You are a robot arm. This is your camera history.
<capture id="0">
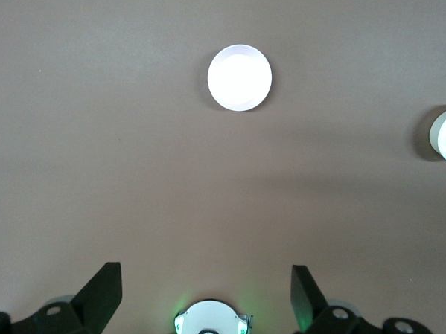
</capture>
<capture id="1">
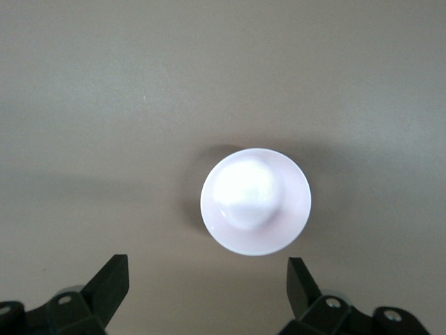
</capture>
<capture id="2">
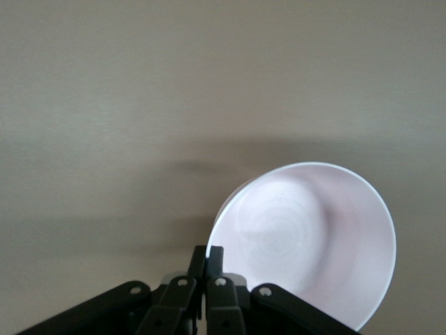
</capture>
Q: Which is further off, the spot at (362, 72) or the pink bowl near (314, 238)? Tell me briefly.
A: Farther: the spot at (362, 72)
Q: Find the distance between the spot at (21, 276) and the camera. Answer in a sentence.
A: I'd estimate 24.3 centimetres.
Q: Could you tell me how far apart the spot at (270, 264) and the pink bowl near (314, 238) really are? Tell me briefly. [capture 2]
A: Just about 3.7 centimetres.
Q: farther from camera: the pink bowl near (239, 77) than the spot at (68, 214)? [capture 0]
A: no
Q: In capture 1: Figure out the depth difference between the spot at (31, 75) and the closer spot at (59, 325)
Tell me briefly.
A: Just about 21.2 centimetres.
